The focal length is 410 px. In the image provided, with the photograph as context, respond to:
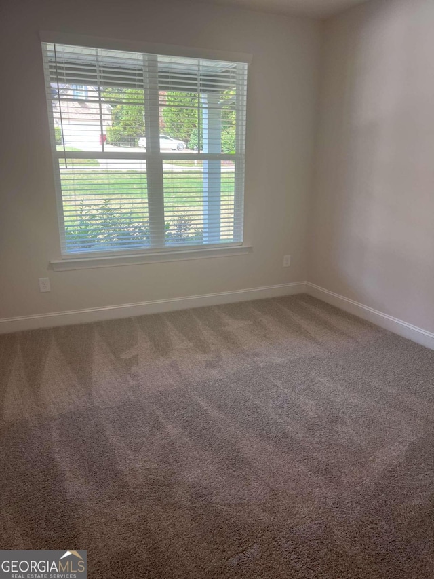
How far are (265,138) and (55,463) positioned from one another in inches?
120

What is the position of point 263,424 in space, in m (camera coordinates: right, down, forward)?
(0.24, 0.70, 2.13)

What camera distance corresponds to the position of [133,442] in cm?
199

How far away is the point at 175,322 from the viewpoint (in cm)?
346

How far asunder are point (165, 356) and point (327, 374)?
3.61 ft

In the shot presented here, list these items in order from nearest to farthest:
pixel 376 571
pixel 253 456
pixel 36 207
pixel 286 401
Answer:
pixel 376 571
pixel 253 456
pixel 286 401
pixel 36 207

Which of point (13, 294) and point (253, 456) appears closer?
point (253, 456)

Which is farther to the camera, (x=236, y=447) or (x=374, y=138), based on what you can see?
(x=374, y=138)

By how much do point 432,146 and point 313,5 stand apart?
1.51 m

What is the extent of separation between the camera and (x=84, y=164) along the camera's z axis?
314cm

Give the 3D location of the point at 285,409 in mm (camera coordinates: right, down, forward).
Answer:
(381, 664, 2260)

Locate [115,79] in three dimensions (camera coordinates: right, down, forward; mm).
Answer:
(-763, -1578, 3074)

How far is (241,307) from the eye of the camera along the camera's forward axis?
3.82 metres

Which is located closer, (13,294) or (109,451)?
(109,451)

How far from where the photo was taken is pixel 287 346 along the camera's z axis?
302cm

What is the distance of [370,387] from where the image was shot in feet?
8.16

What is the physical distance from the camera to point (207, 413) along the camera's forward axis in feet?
7.28

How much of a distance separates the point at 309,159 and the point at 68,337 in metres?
2.72

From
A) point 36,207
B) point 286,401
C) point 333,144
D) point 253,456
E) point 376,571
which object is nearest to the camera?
point 376,571

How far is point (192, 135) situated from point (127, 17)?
0.93 metres

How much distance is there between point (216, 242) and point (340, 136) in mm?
1438

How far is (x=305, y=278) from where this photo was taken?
4.26 meters

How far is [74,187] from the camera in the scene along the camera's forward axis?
124 inches
